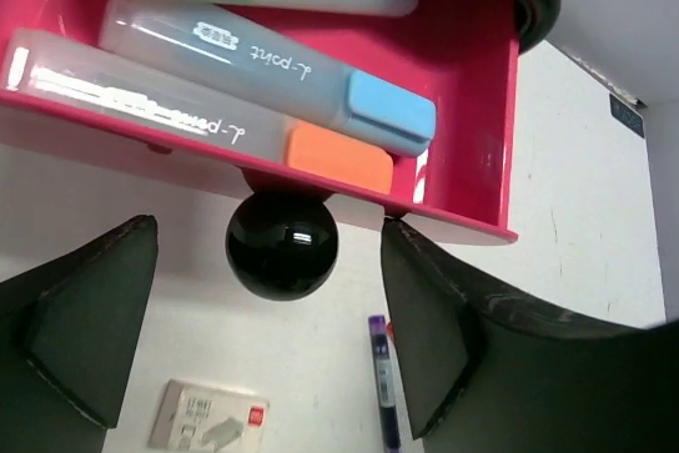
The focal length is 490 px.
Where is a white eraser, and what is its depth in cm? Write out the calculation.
Location: (202, 418)
Endpoints: (158, 412), (263, 431)
Size in the image = √((263 - 158)² + (431 - 412)²) = 107 px
Physical size ≈ 5.6 cm
Distance = focal length × physical size / size in the image = 490 × 5.6 / 107 = 25.6 cm
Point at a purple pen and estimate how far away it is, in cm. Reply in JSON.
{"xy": [383, 368], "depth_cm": 32.7}
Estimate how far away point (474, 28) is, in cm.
19.2
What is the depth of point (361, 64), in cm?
18.3
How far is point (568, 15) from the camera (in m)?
0.568
